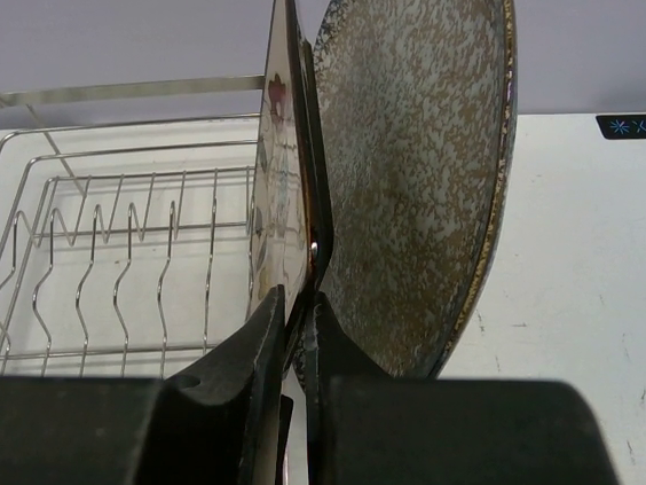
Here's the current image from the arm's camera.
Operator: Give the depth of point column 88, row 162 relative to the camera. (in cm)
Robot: Maybe 46.1 cm.
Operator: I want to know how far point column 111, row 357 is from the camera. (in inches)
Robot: Close to 14.1 in.
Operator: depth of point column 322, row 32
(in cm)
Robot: About 32.5 cm.
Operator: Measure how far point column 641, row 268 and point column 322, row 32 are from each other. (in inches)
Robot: 13.2 in
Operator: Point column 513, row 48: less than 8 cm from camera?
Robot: No.
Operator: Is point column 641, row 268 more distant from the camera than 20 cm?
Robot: Yes.
